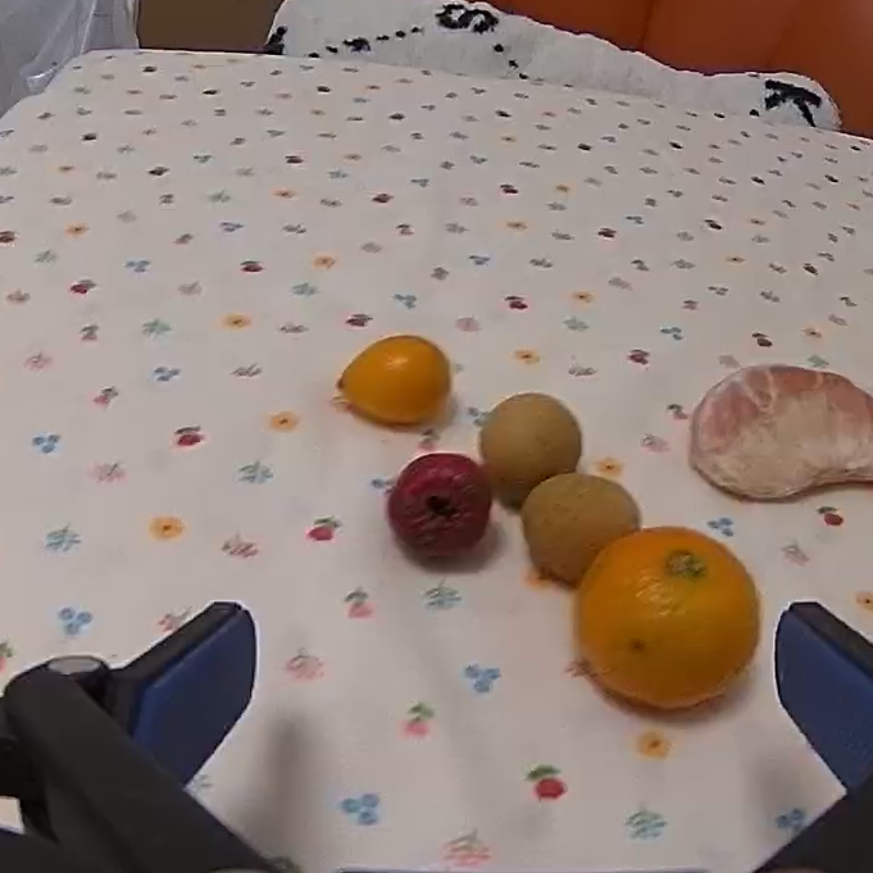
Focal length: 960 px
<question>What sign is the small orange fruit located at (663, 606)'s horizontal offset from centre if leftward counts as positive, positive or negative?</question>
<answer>negative</answer>
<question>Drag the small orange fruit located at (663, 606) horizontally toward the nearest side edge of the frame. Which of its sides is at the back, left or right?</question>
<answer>left</answer>
